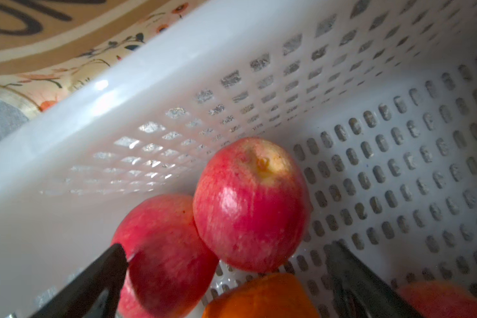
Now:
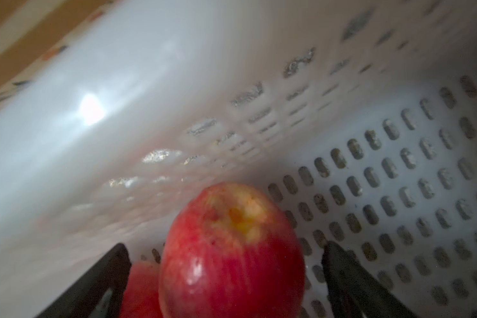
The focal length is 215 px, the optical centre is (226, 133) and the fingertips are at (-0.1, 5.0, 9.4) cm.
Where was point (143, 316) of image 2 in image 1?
[176, 230]
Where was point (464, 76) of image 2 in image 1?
[462, 65]
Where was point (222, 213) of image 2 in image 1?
[251, 159]
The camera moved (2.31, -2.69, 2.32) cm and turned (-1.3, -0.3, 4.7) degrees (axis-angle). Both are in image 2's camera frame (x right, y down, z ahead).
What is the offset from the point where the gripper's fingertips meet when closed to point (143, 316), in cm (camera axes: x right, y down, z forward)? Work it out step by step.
Match in image 1: (176, 230)
Lens distortion: small
Without the rotation = (176, 230) rotated by (1.3, 0.3, -4.7) degrees = (186, 228)
Disparity in y = 228 - 316 = -88 px
Pixels from centre = 228 - 133 = 95 px
Depth = (focal length · move down - pixels from centre · move ahead) / disparity = (215 · (-2.69) - 95 · 2.32) / (-88) = (-578.35 - 220.4) / (-88) = -798.75 / (-88) = 9.1 cm
Right of the camera ≈ -3.5 cm
Down from the camera ≈ 7.2 cm
Offset = (right, down, depth) - fingertips = (-3.5, 7.2, 9.1) - (-0.1, 5.0, 9.4) = (-3.4, 2.2, -0.3) cm
Would the fingertips close on that exact spot? maybe
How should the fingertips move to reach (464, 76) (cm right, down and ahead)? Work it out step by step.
Match in image 1: (462, 65)
Lens distortion: small
Without the rotation = (462, 65) rotated by (1.3, 0.3, -4.7) degrees = (460, 40)
Disparity in y = 40 - 76 = -36 px
Pixels from centre = 40 - 133 = -93 px
Depth = (focal length · move down - pixels from centre · move ahead) / disparity = (215 · (-2.69) - (-93) · 2.32) / (-36) = (-578.35 - (-215.76)) / (-36) = -362.59 / (-36) = 10.1 cm
Right of the camera ≈ 11.2 cm
Down from the camera ≈ -2.5 cm
Offset = (right, down, depth) - fingertips = (11.2, -2.5, 10.1) - (-0.1, 5.0, 9.4) = (11.3, -7.5, 0.7) cm
Would the fingertips close on that exact spot? no
